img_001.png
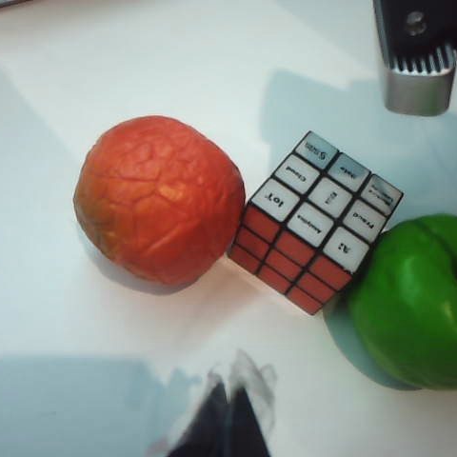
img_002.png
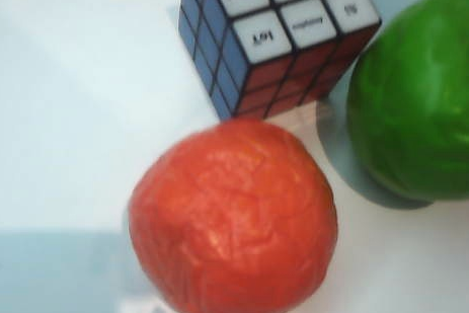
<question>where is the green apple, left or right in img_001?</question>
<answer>Right</answer>
